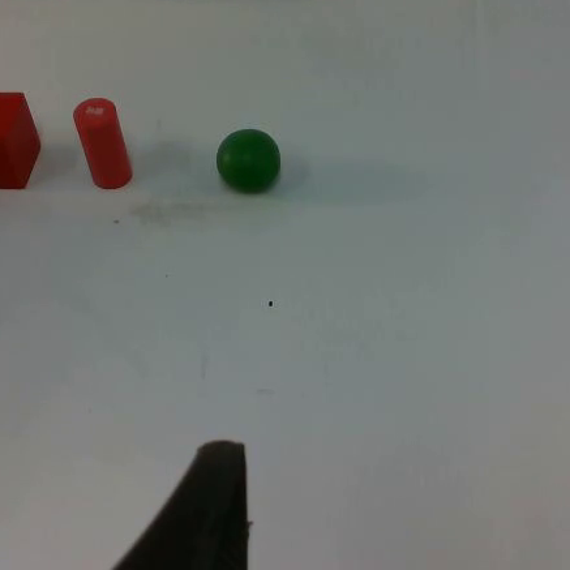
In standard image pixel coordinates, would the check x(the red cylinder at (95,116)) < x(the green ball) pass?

yes

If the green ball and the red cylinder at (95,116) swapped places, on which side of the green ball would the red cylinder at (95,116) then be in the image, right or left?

right

